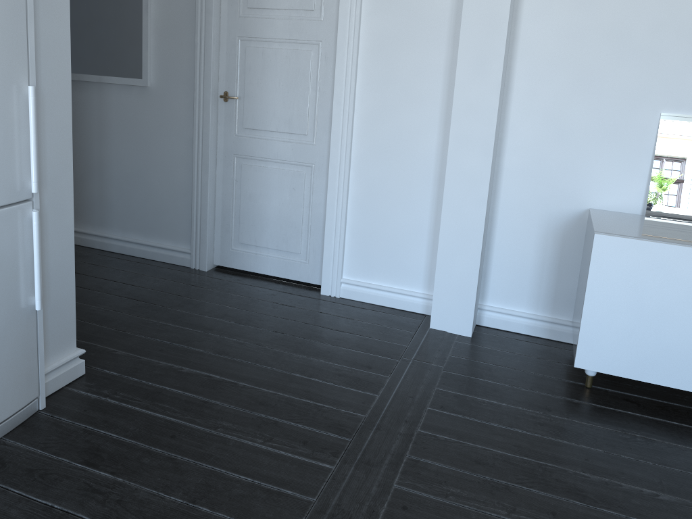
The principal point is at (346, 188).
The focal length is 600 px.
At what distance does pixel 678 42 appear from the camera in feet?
9.13

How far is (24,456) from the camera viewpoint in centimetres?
198

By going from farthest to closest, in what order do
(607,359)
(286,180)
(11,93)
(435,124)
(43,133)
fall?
(286,180)
(435,124)
(607,359)
(43,133)
(11,93)

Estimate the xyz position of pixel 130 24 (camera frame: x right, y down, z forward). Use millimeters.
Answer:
(-1363, -1035, 3758)

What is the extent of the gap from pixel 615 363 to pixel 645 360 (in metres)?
0.12

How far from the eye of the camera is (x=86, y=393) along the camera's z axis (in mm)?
2374

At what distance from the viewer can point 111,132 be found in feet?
13.0

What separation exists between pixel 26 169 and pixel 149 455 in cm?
106

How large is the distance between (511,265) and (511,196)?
37 centimetres

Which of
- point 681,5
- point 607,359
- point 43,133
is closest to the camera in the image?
point 43,133

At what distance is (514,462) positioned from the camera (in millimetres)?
2131

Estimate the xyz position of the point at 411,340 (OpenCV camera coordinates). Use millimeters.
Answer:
(336, 785, 3067)

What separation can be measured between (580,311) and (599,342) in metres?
0.18

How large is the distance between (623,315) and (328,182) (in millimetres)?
1688

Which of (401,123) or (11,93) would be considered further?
(401,123)

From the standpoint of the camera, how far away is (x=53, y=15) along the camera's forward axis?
2.15m

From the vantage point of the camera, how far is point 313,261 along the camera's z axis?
12.0ft

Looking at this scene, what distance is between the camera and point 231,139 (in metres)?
3.73

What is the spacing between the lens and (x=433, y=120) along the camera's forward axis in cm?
323

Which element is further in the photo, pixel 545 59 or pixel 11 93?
pixel 545 59

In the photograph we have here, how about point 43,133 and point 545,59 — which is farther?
point 545,59

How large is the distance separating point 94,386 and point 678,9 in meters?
3.07

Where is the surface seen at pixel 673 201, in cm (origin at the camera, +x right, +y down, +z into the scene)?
(157, 6, 286)
